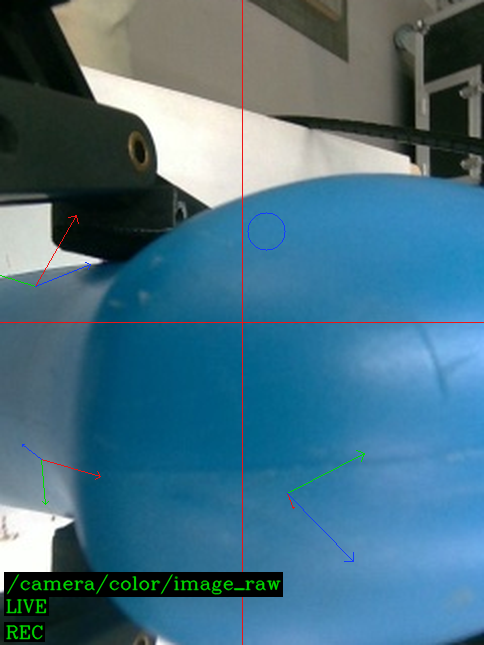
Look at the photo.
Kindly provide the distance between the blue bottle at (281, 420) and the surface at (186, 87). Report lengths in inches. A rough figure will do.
51 inches
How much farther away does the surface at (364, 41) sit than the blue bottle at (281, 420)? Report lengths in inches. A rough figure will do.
70 inches
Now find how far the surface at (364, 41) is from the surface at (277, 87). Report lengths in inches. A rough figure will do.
27 inches
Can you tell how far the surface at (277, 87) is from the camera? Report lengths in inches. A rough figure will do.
57 inches
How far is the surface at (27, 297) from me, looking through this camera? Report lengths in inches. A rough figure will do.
3 inches
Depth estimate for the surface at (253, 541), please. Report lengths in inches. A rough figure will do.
2 inches
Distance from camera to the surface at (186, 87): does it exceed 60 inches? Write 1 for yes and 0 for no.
0
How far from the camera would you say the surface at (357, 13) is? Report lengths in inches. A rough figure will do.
71 inches
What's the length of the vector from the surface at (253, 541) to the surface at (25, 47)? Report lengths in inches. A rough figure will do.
3 inches
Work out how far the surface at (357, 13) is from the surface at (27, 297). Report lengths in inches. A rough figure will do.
86 inches
